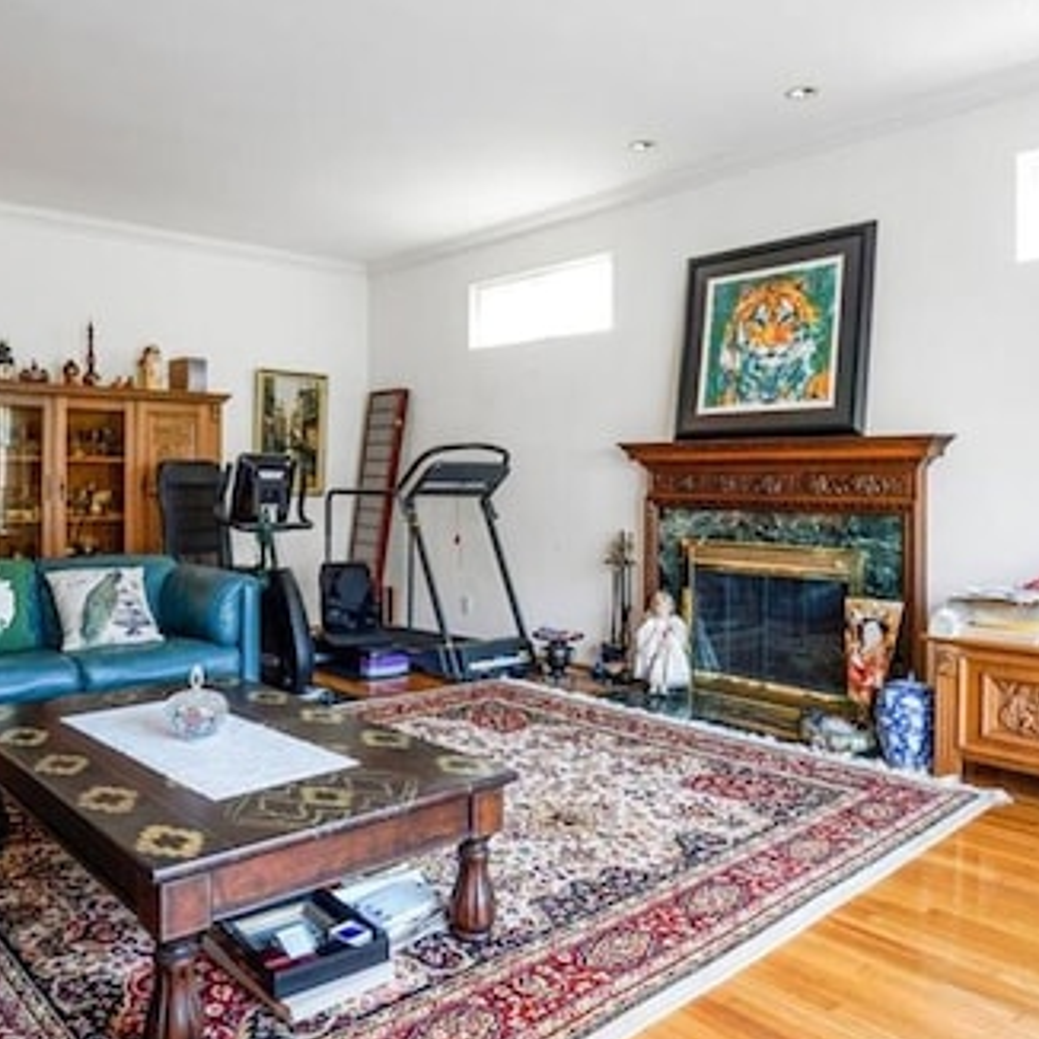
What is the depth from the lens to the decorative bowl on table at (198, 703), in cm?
261.3
